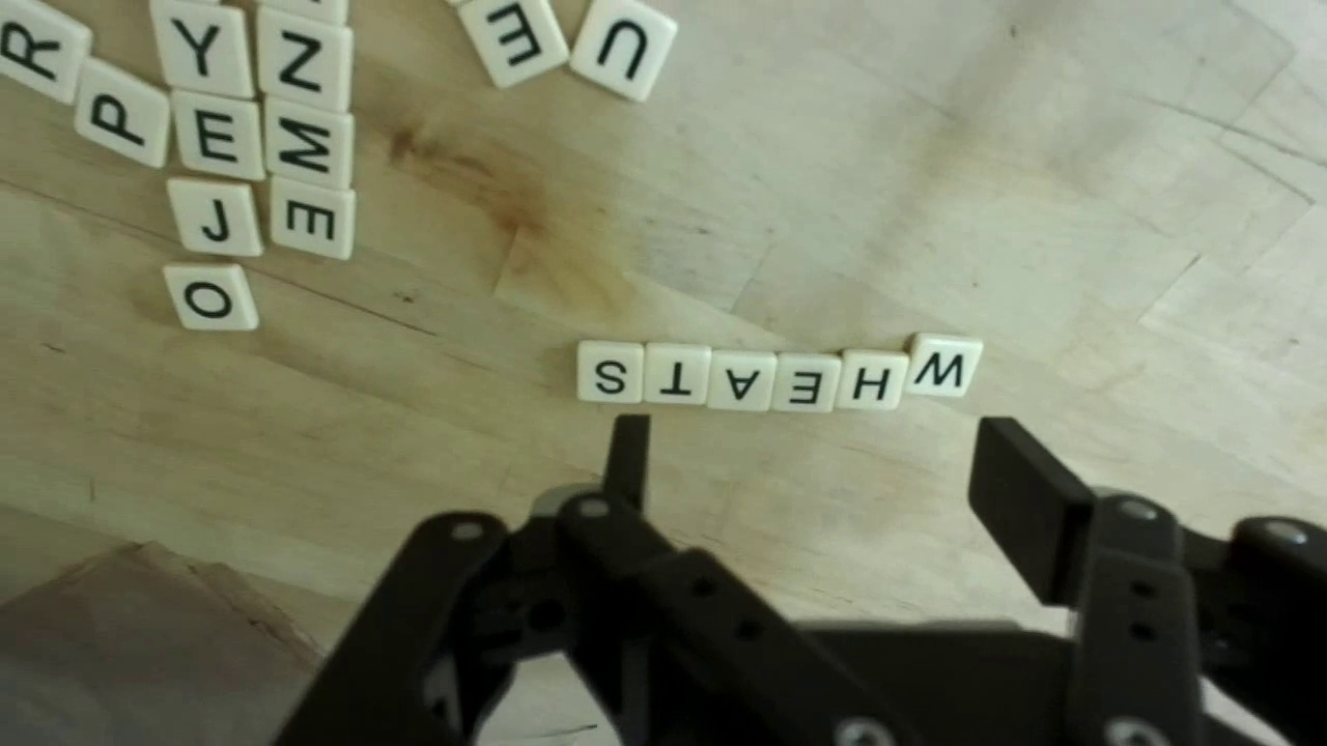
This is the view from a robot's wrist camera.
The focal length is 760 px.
The camera's distance to the pale block at (743, 371) comes out to 9in.
The camera is separated from the whitish block at (610, 361) by 8in.
